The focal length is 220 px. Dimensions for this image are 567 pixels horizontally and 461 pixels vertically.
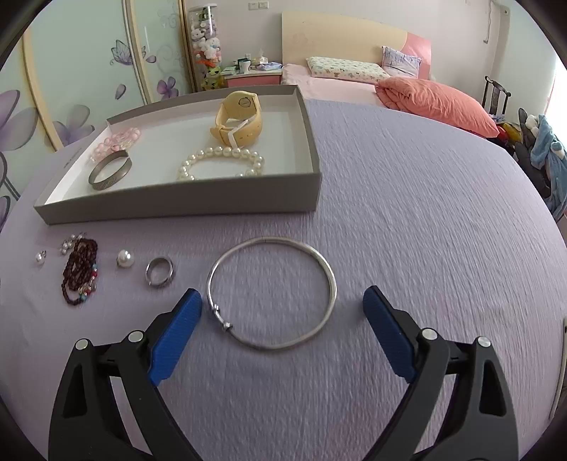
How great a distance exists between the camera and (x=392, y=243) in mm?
138

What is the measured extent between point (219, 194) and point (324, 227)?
73mm

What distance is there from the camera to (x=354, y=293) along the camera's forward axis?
4.65 inches

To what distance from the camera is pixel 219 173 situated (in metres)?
0.178

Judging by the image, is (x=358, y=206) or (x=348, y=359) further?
(x=358, y=206)

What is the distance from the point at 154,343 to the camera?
6.5cm

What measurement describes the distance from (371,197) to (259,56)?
80.60 inches

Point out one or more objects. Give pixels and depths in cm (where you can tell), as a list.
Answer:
- pearl bracelet (222, 163)
- thin silver bangle (273, 293)
- ring (160, 271)
- yellow watch (239, 119)
- grey tray (177, 209): 14.4 cm
- metal cuff (110, 170): 19.9 cm

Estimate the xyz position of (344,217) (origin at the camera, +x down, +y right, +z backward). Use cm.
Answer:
(-0.9, 4.4, -15.2)

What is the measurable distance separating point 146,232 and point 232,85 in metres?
1.838

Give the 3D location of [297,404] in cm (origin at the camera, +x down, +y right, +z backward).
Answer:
(8.5, 0.7, -8.2)

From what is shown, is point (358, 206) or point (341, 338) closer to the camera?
point (341, 338)

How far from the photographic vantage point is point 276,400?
0.084 metres

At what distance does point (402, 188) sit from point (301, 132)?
0.113m

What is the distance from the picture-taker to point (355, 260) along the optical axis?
13.1 cm

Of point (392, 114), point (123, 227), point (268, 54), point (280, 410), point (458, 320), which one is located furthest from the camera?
point (268, 54)

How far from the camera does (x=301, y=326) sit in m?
0.108

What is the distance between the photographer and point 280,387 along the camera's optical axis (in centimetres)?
8.8
